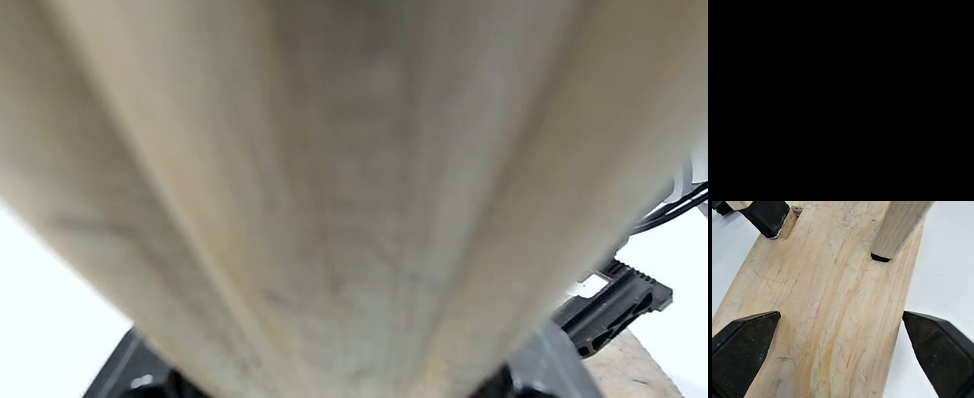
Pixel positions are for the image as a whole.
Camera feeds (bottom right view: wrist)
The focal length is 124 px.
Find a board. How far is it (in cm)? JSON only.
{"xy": [830, 311], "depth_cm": 9.4}
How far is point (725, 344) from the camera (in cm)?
5.4
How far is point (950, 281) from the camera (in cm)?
10.9
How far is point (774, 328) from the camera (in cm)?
9.1
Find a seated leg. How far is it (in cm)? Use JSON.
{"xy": [898, 225], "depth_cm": 8.1}
